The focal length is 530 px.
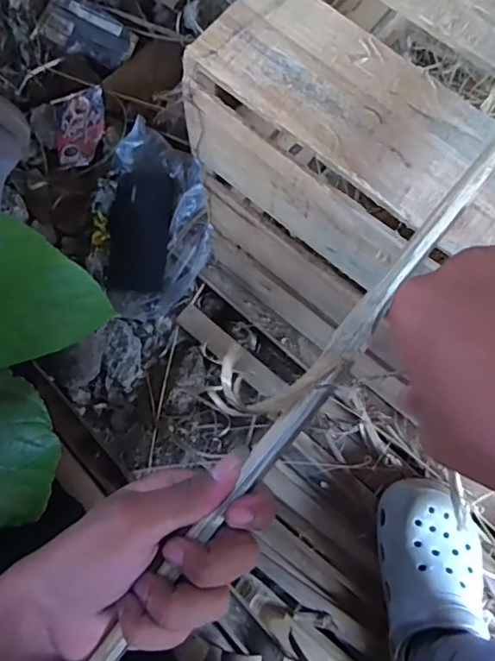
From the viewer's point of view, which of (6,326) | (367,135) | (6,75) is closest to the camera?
(367,135)

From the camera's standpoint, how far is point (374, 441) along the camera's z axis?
645 millimetres

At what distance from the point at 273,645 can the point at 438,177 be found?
0.55 metres

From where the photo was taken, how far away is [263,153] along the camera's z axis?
376mm

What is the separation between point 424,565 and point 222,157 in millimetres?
465

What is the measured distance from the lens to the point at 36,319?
38.8 centimetres

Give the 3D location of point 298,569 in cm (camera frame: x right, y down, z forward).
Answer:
(6.3, 29.4, 65.2)

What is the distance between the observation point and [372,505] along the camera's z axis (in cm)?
63.5

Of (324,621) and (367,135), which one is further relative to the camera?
(324,621)

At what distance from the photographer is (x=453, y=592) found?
55.9 centimetres

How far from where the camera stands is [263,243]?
20.44 inches

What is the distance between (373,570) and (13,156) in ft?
2.31

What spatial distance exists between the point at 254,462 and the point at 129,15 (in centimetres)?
77.0

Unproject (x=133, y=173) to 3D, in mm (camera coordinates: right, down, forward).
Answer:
(-157, -216, 728)

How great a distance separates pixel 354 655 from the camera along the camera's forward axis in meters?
0.62

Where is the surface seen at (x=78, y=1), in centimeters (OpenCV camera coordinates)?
(-25.0, -48.8, 78.6)

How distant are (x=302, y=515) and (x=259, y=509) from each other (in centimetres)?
40.7

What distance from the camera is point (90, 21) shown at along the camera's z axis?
787 millimetres

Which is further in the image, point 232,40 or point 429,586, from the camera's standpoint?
point 429,586

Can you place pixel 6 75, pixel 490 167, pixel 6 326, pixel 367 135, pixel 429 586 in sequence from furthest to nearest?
pixel 6 75, pixel 429 586, pixel 6 326, pixel 367 135, pixel 490 167

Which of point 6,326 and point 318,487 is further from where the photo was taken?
point 318,487

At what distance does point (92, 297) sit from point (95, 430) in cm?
30.8

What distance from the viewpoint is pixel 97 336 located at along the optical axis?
686mm
